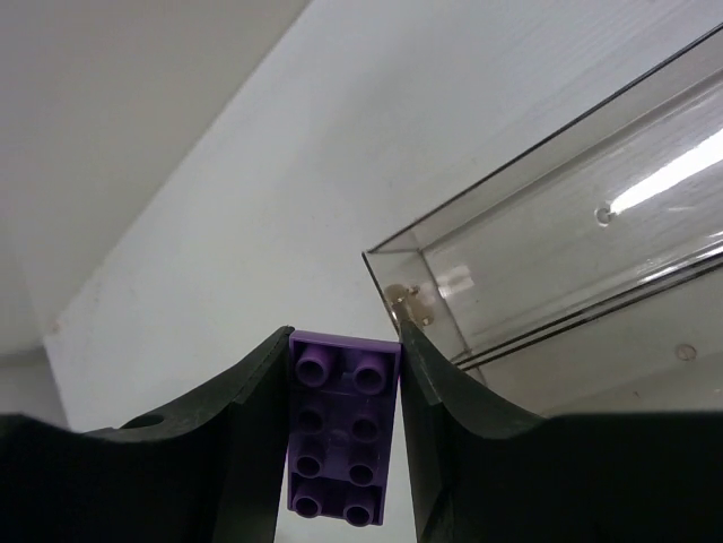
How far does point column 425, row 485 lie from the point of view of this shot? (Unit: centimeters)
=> ~8 centimeters
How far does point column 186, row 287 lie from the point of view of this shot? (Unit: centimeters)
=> ~46 centimeters
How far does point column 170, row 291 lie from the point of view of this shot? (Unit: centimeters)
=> ~48 centimeters
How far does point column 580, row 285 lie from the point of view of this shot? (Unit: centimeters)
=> ~25 centimeters
